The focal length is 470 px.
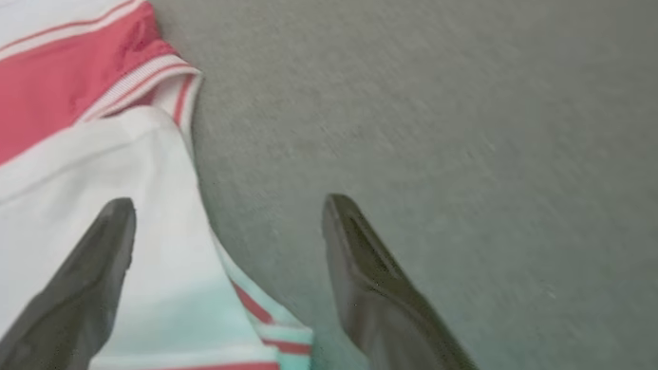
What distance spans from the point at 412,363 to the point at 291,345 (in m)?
0.083

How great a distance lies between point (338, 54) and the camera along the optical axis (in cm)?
23.4

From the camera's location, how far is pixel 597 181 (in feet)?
0.639

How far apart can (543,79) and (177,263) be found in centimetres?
17.4

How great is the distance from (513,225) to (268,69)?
0.125 m

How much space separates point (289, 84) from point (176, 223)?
92mm

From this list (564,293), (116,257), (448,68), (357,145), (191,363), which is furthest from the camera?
(448,68)

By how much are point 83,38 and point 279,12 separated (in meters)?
0.110

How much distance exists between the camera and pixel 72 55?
0.742ft

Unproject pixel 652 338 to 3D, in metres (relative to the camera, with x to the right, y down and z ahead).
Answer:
(0.097, 0.047, 0.165)

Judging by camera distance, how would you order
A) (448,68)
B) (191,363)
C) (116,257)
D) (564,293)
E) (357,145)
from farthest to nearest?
(448,68) → (357,145) → (564,293) → (191,363) → (116,257)

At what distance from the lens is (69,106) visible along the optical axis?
0.202 m

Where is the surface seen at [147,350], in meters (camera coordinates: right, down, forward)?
(-0.058, 0.054, 0.143)

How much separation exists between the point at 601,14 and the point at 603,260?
0.134 metres

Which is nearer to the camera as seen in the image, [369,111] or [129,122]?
[129,122]

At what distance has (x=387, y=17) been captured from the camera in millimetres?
251

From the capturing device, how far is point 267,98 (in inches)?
8.52

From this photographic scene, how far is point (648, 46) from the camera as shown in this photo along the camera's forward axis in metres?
0.238

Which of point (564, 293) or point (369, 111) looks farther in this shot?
point (369, 111)

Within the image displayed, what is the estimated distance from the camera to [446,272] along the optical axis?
17.3cm

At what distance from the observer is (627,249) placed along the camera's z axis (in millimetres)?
181

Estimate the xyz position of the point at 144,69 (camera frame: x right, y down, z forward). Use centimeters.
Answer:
(-8.8, -5.6, 21.3)

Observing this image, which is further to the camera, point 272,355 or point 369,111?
point 369,111
